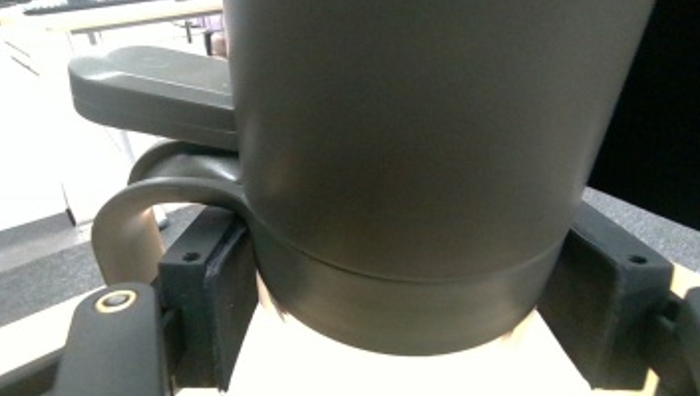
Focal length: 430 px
Q: How far is the surface at column 354, row 114 away from the surface at column 10, row 96? Measure in centimeters. Use a full sentence.
A: The surface at column 354, row 114 and the surface at column 10, row 96 sit about 185.4 cm from each other.
Q: Depth to the mug seen at column 432, row 128, please. Measure in centimeters. Use a full sentence. Write "n/a" for anything that's not in the picture.
A: The mug seen at column 432, row 128 sits 5.2 cm from the camera.
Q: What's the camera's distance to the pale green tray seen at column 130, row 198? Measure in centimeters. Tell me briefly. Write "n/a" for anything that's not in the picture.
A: n/a
Q: closest to cam between the surface at column 90, row 16 and the surface at column 520, row 209? Use a full sentence.
A: Measured from the camera, the closer of the surface at column 90, row 16 and the surface at column 520, row 209 is the surface at column 520, row 209.
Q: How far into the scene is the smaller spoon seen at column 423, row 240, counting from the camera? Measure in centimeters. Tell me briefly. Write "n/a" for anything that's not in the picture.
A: n/a
